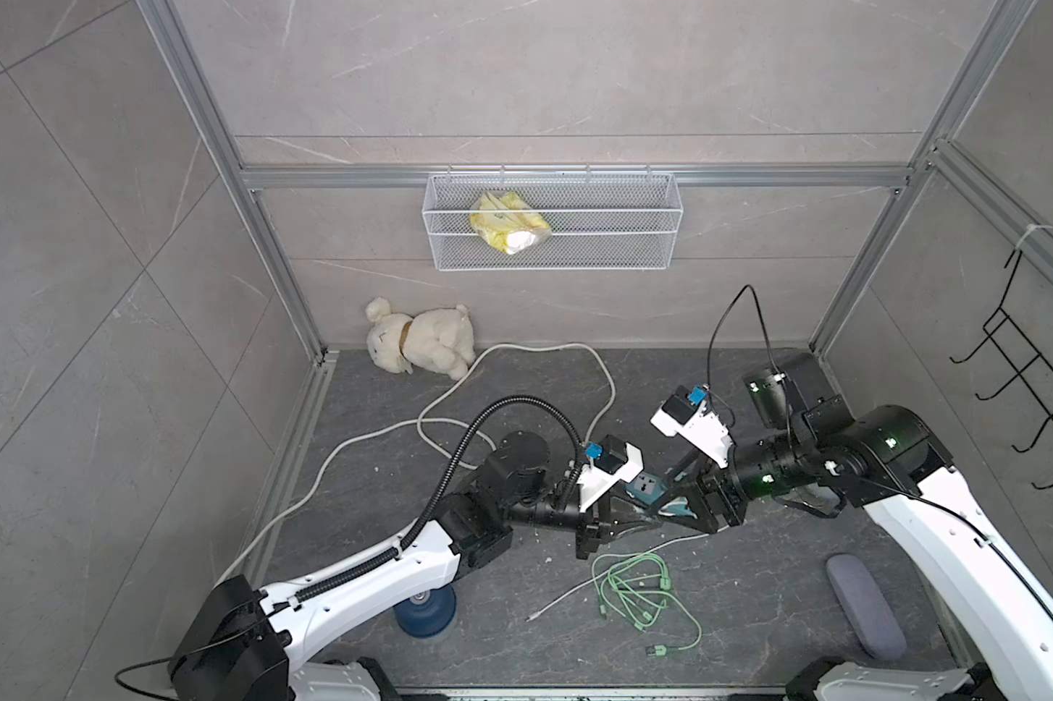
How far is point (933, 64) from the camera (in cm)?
81.7
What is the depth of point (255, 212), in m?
0.975
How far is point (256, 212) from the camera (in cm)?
97.5
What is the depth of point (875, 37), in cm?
78.7
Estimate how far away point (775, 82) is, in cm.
83.2
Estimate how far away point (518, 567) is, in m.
0.899
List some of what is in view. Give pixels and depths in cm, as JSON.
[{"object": "yellow packet in basket", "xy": [503, 218], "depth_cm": 87.1}, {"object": "white plush teddy bear", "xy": [439, 339], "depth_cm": 111.2}]
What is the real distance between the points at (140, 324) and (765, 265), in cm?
109.9
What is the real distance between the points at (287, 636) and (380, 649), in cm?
44.8
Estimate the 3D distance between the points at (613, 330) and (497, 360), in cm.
28.0
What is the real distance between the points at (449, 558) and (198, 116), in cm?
82.0
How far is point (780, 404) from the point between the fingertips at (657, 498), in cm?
19.2
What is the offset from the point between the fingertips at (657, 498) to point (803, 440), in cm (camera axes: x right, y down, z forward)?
10.3, -8.3, -14.7
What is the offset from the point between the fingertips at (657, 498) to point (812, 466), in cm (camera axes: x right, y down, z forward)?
10.6, -6.0, -15.6
